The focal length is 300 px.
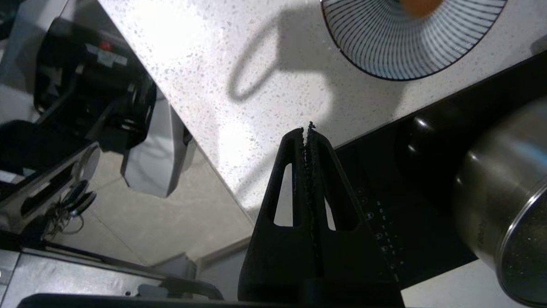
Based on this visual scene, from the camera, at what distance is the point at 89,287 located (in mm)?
324

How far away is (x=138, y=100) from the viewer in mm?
944

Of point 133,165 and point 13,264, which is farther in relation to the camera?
point 133,165

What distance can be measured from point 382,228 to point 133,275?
329 mm

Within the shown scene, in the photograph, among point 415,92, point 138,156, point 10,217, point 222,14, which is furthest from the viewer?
point 138,156

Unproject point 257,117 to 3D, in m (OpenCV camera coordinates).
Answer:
(-0.019, -0.041, 0.333)

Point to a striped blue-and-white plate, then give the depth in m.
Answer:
(393, 43), 0.298 m

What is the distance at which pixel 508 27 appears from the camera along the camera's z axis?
31.1 cm

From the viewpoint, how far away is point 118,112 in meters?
0.95

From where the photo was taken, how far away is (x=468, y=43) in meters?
0.29

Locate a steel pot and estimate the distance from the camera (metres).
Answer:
(517, 195), 0.275 metres

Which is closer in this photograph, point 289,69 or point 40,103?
point 289,69

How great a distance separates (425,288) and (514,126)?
0.33 m

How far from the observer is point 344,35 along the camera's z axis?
288 mm

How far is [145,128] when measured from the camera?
97.4 cm

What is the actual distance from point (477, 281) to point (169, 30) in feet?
2.02

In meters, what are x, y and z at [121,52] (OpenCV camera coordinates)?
(-0.443, -0.294, 0.862)

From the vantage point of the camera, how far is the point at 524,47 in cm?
32.4

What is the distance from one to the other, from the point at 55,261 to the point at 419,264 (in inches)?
19.44

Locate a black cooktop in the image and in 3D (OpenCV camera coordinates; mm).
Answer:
(393, 139), at (145, -18, 358)
